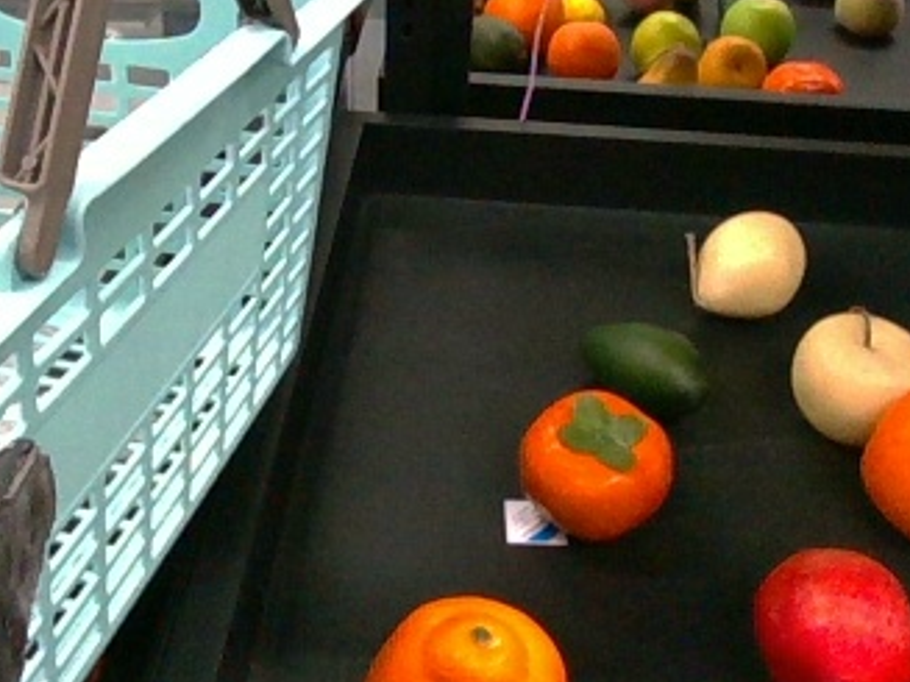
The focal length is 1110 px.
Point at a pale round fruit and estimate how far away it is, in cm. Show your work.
Pixel: (749, 263)
Opposite edges: (690, 269), (804, 262)
Apparent size = √((804 - 690)² + (269 - 262)²) = 114 px
Actual size ≈ 8.1 cm
Depth = focal length · actual size / apparent size = 1110 · 8.1 / 114 = 78.9 cm
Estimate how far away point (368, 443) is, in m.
0.694
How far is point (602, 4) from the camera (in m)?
1.380
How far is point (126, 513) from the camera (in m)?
0.366
